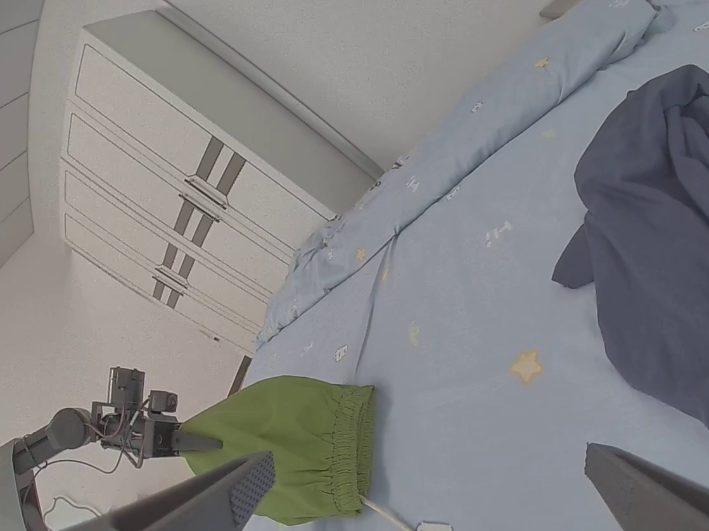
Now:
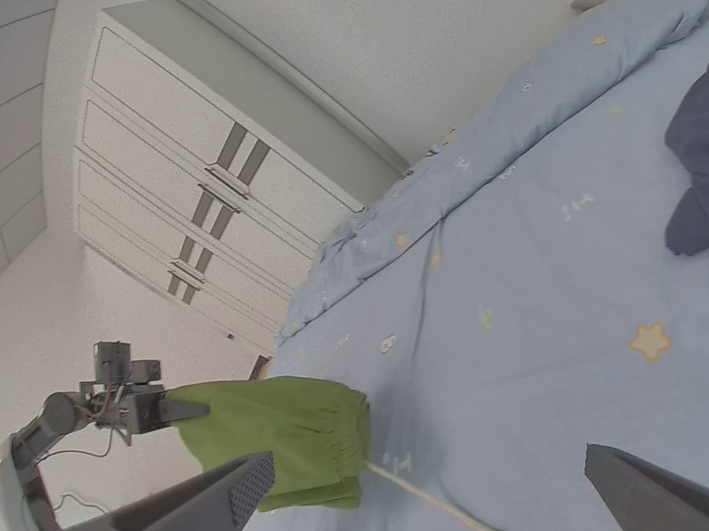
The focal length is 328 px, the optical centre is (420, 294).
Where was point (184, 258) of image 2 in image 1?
[167, 264]
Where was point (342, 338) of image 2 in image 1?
[307, 346]
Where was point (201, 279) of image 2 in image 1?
[184, 284]
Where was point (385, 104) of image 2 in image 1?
[359, 114]
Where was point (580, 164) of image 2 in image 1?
[507, 191]
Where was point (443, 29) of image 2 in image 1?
[413, 40]
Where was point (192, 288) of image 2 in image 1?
[176, 293]
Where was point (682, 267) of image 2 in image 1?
[564, 299]
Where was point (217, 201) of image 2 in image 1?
[197, 210]
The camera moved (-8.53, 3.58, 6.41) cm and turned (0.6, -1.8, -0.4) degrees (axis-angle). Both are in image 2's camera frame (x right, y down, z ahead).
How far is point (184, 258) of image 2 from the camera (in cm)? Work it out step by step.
Same point in image 1: (167, 264)
Lens distortion: too large to triangulate
Estimated depth ≈ 170.4 cm
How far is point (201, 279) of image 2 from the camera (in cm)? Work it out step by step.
Same point in image 1: (184, 284)
Lens distortion: too large to triangulate
Estimated depth ≈ 181.9 cm
